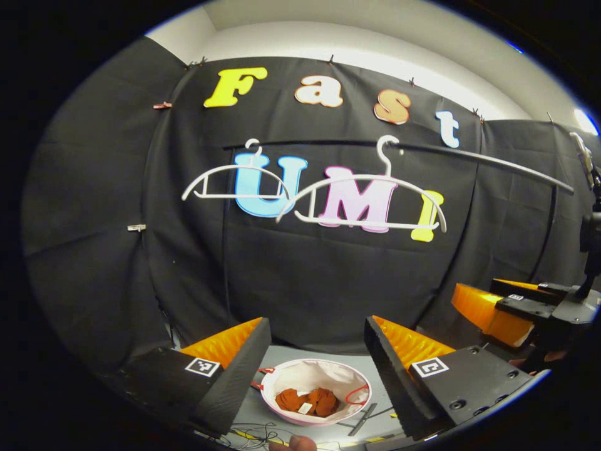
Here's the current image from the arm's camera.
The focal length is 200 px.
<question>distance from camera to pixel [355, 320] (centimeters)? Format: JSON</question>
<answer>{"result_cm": 99.6}</answer>
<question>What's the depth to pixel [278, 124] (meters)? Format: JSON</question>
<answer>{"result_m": 0.836}</answer>
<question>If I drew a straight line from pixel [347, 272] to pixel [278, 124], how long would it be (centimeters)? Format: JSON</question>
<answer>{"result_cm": 87.2}</answer>
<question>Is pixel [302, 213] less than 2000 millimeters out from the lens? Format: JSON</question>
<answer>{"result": true}</answer>
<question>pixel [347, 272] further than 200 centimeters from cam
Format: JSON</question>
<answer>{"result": false}</answer>
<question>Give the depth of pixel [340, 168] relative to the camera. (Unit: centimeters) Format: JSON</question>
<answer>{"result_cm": 84.6}</answer>
